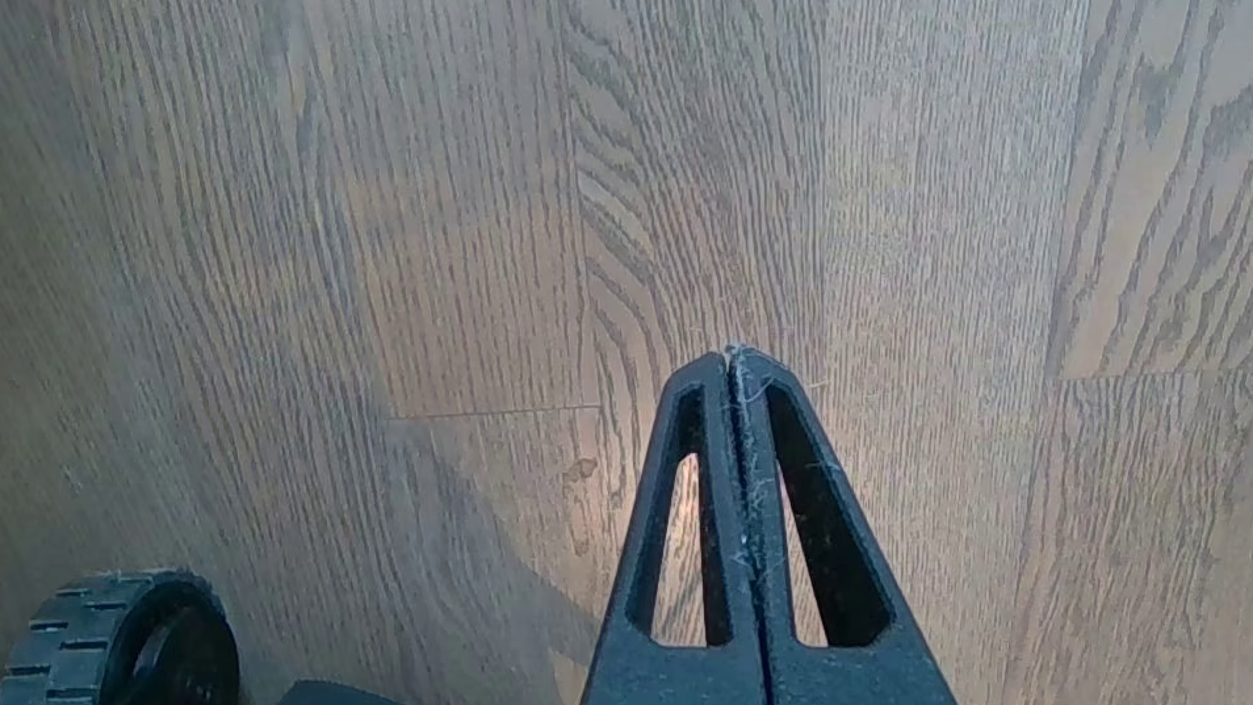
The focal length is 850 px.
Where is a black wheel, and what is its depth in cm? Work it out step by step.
Pixel: (124, 657)
Endpoints: (11, 655), (237, 657)
Size in the image = √((237 - 11)² + (657 - 655)²) = 226 px
True size ≈ 12.0 cm
Depth = focal length · true size / size in the image = 850 · 12.0 / 226 = 45.1 cm
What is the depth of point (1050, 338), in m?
0.455
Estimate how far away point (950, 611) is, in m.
0.525
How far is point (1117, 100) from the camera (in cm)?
40.7
